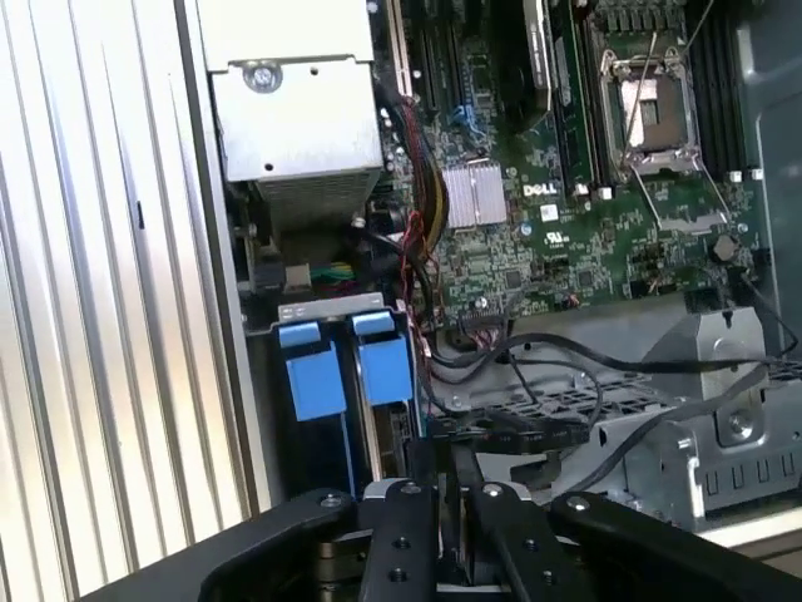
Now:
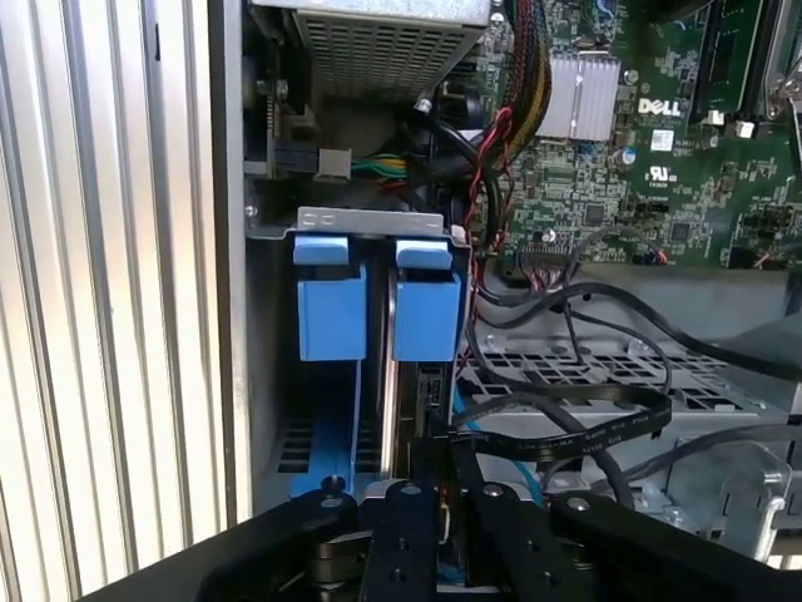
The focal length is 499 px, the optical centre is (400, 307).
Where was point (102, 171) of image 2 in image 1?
[104, 322]
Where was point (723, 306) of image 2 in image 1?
[641, 331]
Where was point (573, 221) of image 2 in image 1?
[497, 287]
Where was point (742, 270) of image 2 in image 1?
[643, 298]
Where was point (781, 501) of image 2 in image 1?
[696, 460]
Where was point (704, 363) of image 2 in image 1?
[639, 380]
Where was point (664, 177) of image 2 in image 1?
[559, 239]
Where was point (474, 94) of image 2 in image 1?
[394, 207]
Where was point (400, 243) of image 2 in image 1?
[355, 318]
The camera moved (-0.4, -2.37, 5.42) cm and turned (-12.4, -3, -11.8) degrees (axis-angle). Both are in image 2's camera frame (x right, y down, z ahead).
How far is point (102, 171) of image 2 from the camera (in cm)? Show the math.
In image 1: (104, 322)
Lens distortion: small
Corrected for the turn = (104, 322) rotated by (12.4, 3, 11.8) degrees = (144, 156)
Parallax in x = 144 - 102 = 42 px
Pixels from centre = 144 - 400 = -256 px
Depth = (focal length · move right - pixels from centre · move ahead) / parallax = (499 · (-0.4) - (-256) · 5.42) / 42 = (-199.6 - (-1387.52)) / 42 = 1187.92 / 42 = 28.3 cm
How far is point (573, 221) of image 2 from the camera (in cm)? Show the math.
In image 1: (497, 287)
Lens distortion: small
Corrected for the turn = (497, 287) rotated by (12.4, 3, 11.8) degrees = (541, 200)
Parallax in x = 541 - 573 = -32 px
Pixels from centre = 541 - 400 = 141 px
Depth = (focal length · move right - pixels from centre · move ahead) / parallax = (499 · (-0.4) - 141 · 5.42) / (-32) = (-199.6 - 764.22) / (-32) = -963.82 / (-32) = 30.1 cm
